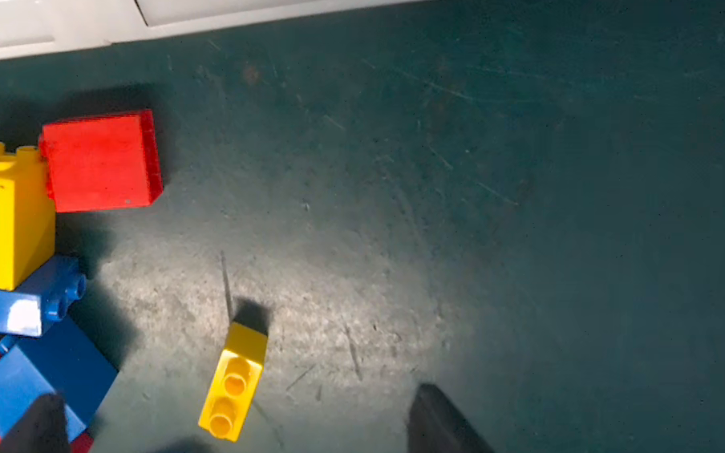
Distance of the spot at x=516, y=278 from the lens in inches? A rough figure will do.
9 inches.
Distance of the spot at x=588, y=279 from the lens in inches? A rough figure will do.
9 inches.
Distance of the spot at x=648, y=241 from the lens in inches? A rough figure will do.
9 inches.
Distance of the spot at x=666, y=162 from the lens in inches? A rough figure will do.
8 inches.
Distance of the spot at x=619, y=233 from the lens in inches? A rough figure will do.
9 inches.
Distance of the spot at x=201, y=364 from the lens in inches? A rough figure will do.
9 inches.
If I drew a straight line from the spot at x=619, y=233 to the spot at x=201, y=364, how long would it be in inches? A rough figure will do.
6 inches.
